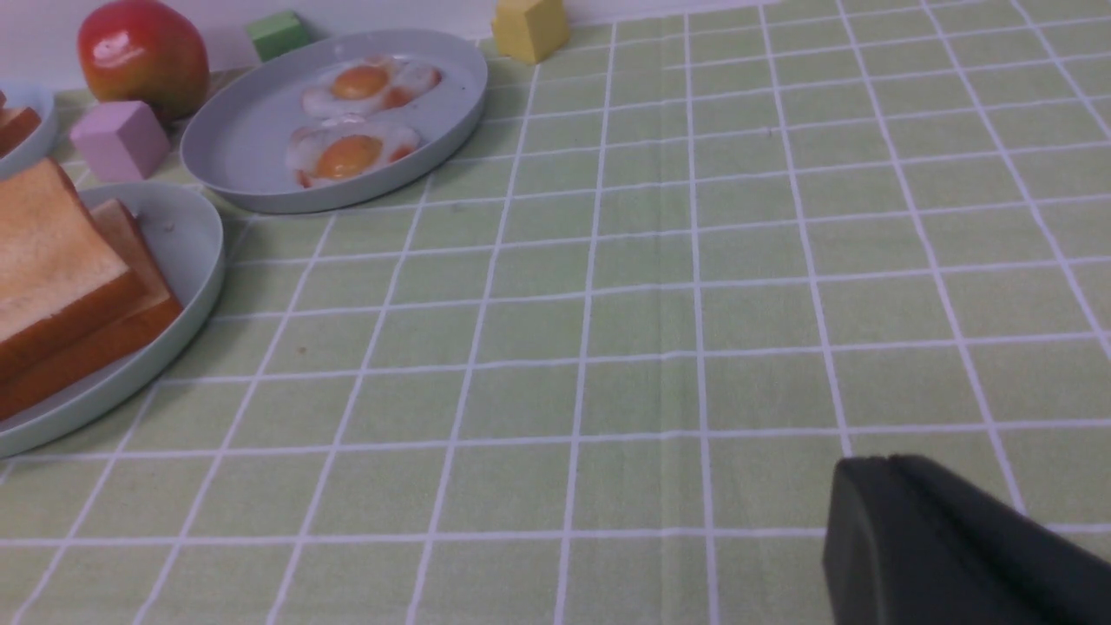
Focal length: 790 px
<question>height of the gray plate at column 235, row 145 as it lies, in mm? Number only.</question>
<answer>20</answer>
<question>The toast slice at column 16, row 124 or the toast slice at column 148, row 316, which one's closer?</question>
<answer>toast slice at column 148, row 316</answer>
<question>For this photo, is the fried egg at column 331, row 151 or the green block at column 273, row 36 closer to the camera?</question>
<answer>fried egg</answer>
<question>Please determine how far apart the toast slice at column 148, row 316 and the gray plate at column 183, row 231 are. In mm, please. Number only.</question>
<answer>86</answer>
